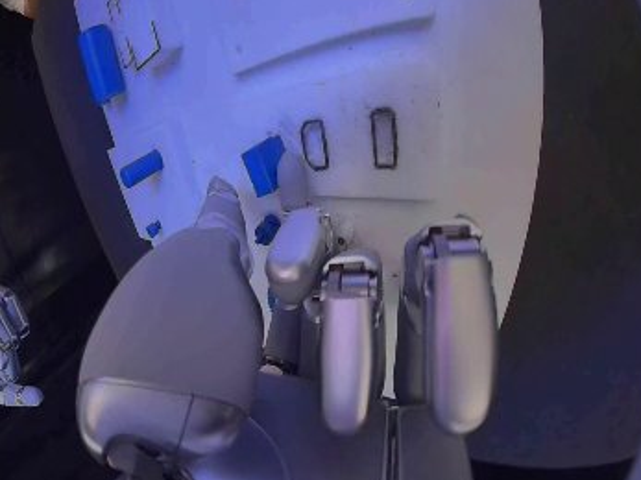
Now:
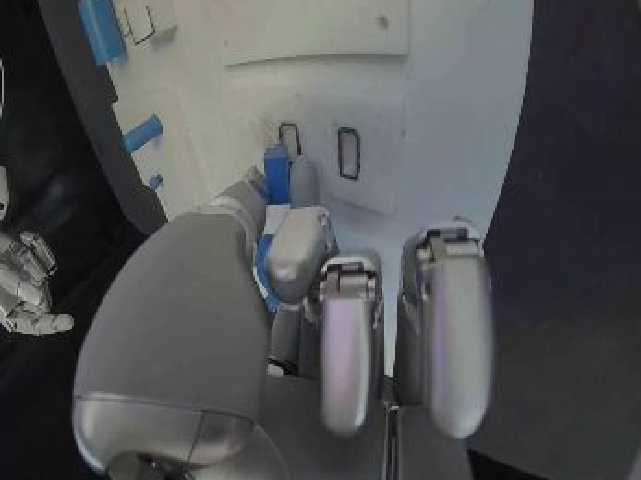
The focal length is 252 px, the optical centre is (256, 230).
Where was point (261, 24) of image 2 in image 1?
[279, 17]
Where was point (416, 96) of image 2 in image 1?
[446, 62]
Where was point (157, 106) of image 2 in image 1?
[158, 139]
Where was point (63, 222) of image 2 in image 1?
[50, 295]
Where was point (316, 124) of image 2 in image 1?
[345, 113]
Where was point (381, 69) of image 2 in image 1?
[408, 41]
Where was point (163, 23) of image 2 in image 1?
[169, 41]
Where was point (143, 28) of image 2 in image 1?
[146, 49]
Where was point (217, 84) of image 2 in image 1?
[226, 99]
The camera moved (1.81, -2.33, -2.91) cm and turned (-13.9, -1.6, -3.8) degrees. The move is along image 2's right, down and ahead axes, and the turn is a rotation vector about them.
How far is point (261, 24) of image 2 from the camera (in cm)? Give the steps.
Same point in image 1: (279, 17)
Lens distortion: too large to triangulate
Estimated depth ≈ 11.5 cm
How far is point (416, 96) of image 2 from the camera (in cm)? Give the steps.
Same point in image 1: (446, 62)
Lens distortion: too large to triangulate
Estimated depth ≈ 9.3 cm
